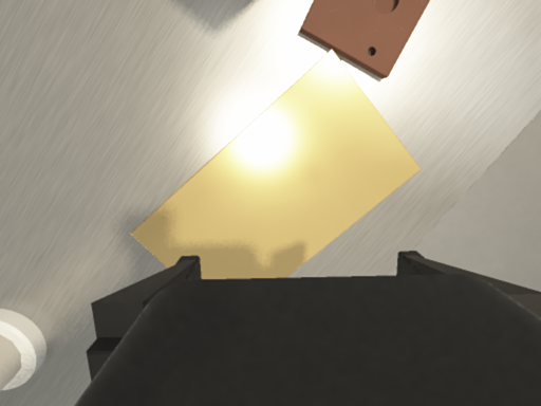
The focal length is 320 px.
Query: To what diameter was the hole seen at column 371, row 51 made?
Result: Around 0.3 inches.
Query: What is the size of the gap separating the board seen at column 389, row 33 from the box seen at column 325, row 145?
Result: Around 0.8 inches.
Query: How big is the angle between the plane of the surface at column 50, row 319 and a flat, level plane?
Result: Around 0 deg.
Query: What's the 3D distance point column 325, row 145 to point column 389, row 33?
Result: Around 5.0 inches.
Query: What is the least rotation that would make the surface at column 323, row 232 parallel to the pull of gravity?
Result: Around 90 deg.
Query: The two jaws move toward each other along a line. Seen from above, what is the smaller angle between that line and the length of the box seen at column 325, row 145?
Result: Around 40 deg.
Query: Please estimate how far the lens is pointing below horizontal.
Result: Around 75 deg.
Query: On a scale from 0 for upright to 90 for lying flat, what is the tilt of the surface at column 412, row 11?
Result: Around 90 deg.
